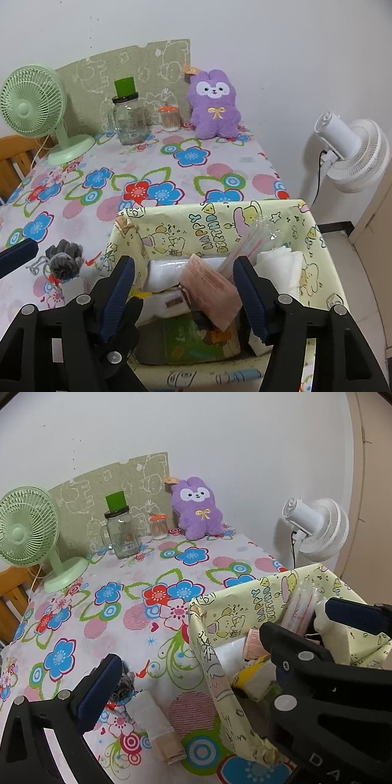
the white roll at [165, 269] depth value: 233 millimetres
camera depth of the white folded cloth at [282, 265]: 140 millimetres
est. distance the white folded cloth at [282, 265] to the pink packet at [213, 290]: 70 millimetres
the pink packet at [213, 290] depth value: 172 millimetres
